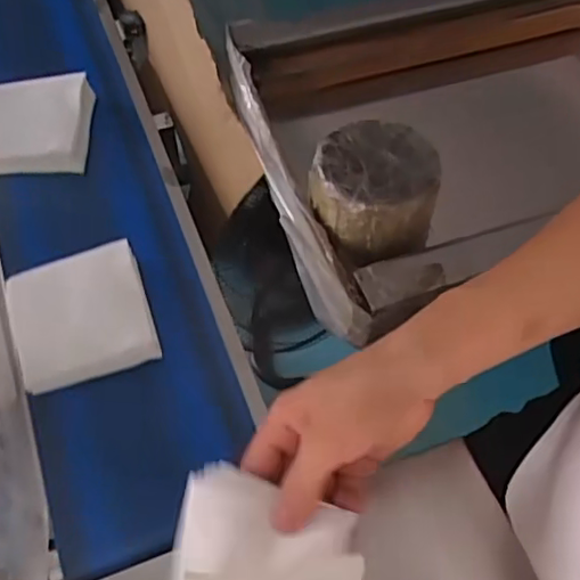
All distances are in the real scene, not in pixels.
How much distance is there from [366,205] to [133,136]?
0.962ft

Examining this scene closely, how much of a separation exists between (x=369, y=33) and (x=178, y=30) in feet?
0.600

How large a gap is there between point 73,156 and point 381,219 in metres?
0.294

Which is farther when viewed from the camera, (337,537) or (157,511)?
(157,511)

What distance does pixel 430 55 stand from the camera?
2.110 ft

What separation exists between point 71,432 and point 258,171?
249 millimetres

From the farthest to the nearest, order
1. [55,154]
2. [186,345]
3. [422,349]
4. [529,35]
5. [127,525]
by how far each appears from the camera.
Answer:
[529,35] > [55,154] > [186,345] > [127,525] > [422,349]

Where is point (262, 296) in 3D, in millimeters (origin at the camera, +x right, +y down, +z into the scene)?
(-61, 15, 1527)

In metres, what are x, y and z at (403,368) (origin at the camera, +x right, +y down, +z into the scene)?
(0.064, 0.044, 0.378)

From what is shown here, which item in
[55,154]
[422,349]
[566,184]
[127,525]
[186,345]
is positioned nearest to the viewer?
[422,349]

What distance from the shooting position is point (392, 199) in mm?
451

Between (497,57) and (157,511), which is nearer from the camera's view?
(157,511)

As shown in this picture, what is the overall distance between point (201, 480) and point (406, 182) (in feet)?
0.763

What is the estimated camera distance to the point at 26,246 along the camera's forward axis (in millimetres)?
624

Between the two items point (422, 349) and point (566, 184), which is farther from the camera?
point (566, 184)

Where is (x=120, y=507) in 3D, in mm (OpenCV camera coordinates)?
(-115, 147, 463)

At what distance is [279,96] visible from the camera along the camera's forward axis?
60.8cm

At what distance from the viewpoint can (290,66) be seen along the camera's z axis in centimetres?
59.9

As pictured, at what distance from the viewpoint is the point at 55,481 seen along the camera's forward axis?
0.469 m

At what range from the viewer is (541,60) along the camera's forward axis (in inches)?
27.14

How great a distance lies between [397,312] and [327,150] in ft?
0.408

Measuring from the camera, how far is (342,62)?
2.016 ft

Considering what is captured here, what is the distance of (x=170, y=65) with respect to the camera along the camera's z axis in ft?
2.246
